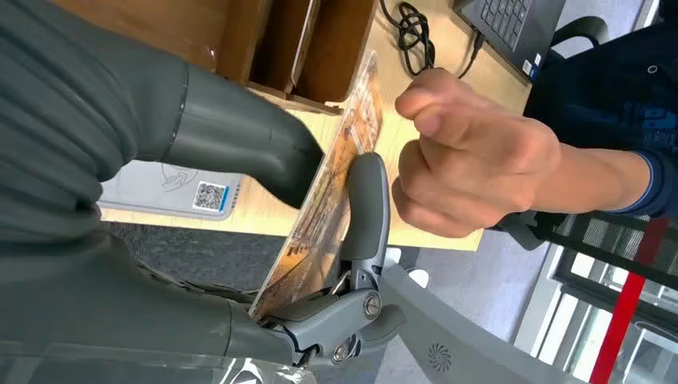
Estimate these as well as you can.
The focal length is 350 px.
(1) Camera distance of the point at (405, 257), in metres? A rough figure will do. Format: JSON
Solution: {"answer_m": 1.92}
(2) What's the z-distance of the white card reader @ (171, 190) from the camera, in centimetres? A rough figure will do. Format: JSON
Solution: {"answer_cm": 26}
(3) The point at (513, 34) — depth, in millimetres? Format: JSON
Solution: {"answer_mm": 502}
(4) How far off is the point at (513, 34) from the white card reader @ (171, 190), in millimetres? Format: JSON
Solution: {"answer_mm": 511}
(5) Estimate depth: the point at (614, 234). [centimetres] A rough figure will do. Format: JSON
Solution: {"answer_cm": 97}
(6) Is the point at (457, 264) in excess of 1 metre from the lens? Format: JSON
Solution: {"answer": true}
